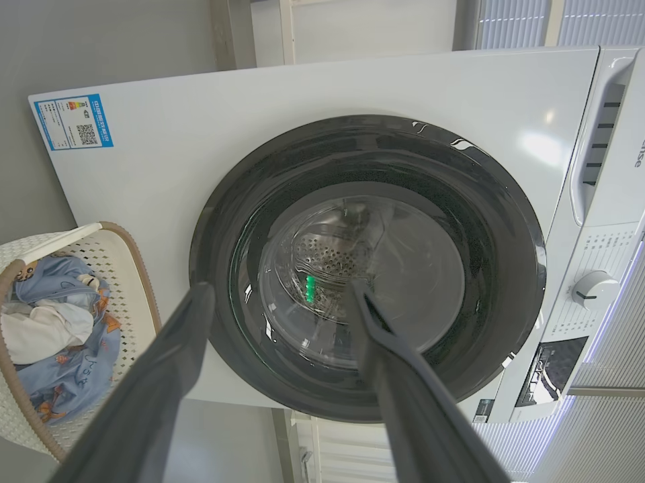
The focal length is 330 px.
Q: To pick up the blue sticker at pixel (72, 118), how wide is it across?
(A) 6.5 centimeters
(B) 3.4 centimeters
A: A
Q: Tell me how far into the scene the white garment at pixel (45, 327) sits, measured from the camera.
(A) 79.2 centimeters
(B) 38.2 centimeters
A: B
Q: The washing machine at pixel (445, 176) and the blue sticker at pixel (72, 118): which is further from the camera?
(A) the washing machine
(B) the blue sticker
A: B
